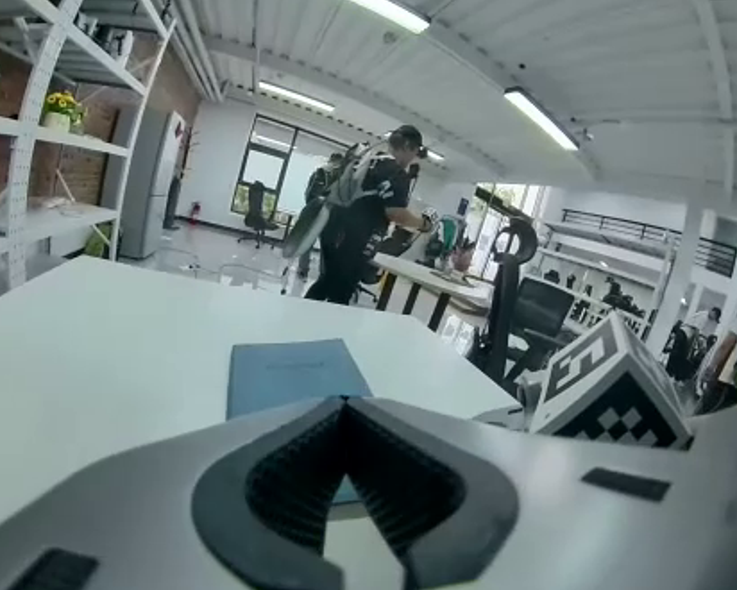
**Need depth of the notebook at 294,372 from the camera. No need to be exact.**
303 mm

**Is it point 535,58 or point 337,320 that's farther from the camera?**
point 535,58

**Of point 335,31 and point 177,399, which is a longer way from the camera?**
point 335,31

**Next, the distance between point 337,320 and the notebook at 294,372. No need to be exact.**
253 mm

**Say which is more distant from the camera: point 106,360 or point 165,90.**
point 165,90

**So how far away from us is point 172,127 in this picture? No need to be exact.**
1883 mm

**how far point 535,58 from point 106,360
No need to be exact.**
3153 mm

